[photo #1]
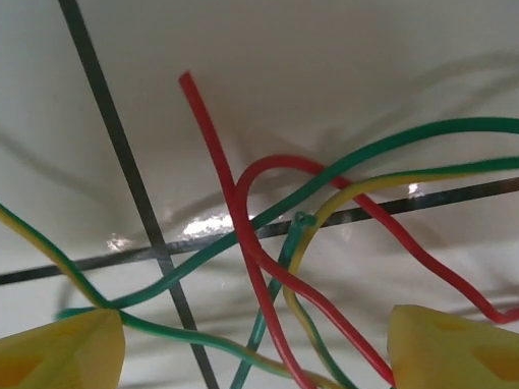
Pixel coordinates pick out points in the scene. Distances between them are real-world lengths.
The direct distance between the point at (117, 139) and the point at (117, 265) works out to 1.5 in.
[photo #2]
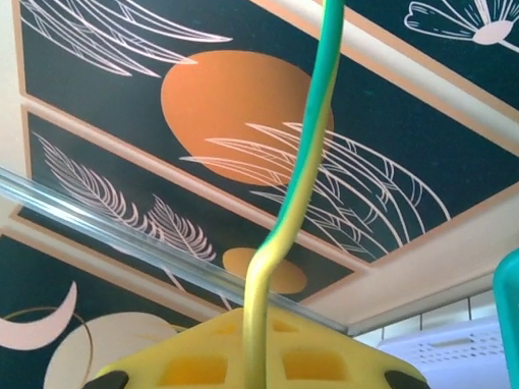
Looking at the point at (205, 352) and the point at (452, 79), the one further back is the point at (452, 79).
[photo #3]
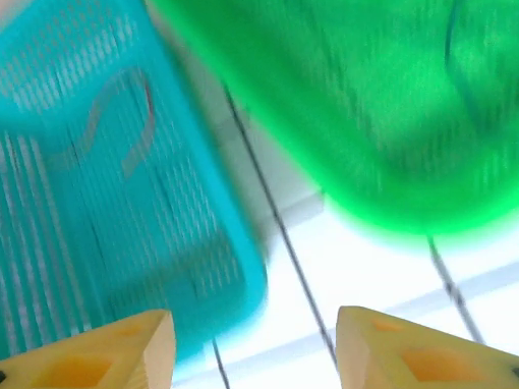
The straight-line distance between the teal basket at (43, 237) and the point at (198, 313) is 7.3 in.
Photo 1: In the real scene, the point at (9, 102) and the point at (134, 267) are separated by 2.1 in, point to point.
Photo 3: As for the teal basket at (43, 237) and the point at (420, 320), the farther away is the teal basket at (43, 237).
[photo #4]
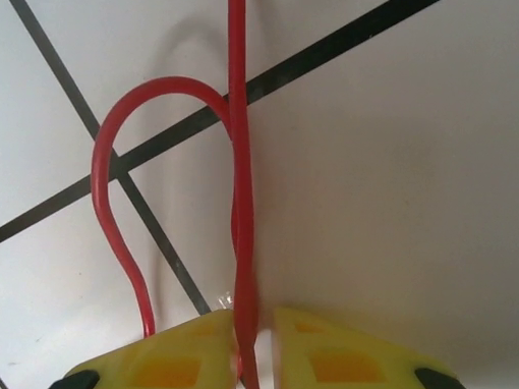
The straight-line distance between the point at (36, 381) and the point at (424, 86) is 5.9 in.
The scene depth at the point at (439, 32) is 2.5 in.
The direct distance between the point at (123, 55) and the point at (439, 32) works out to 2.4 in.
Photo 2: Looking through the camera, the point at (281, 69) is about 17.1 in away.
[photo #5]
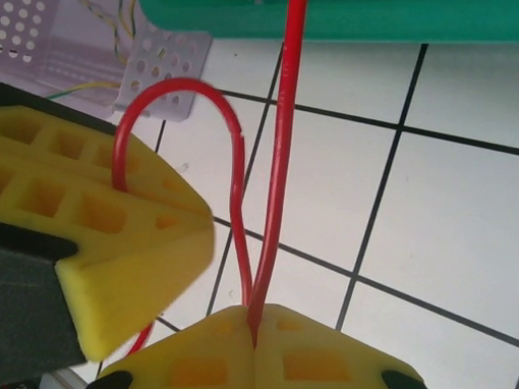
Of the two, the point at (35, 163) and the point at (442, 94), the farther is the point at (442, 94).
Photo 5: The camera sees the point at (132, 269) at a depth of 3.3 in.
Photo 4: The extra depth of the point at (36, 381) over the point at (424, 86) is 2.7 in.
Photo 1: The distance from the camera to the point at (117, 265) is 4.5 in.
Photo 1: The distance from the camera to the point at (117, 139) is 3.8 in.
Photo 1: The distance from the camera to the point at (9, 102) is 3.7 in.
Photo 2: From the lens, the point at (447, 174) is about 19.4 in away.
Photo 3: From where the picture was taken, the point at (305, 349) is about 12.8 in away.
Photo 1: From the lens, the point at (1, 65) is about 3.5 in away.
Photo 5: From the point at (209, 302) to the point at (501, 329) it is 7.8 in.
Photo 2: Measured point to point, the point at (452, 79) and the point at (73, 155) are 22.8 in apart.
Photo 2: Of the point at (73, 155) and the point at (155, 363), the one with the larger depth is the point at (73, 155).
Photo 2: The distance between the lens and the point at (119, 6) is 16.6 in.
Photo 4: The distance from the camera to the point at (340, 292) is 3.4 in.
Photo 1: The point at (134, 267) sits 4.5 in from the camera.
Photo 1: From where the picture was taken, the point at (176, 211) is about 4.2 in away.
